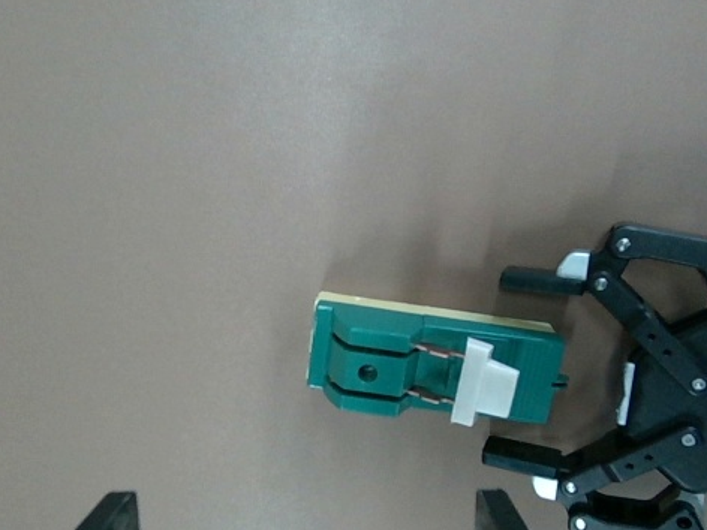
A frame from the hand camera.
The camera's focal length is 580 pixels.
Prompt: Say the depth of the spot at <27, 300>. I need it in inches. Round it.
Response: 12

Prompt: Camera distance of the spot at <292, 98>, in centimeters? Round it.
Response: 28

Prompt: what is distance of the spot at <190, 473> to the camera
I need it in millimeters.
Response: 319

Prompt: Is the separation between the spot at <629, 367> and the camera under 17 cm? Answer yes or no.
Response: no

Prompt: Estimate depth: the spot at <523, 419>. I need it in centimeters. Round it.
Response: 27

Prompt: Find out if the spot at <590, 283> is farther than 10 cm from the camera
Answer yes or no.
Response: yes

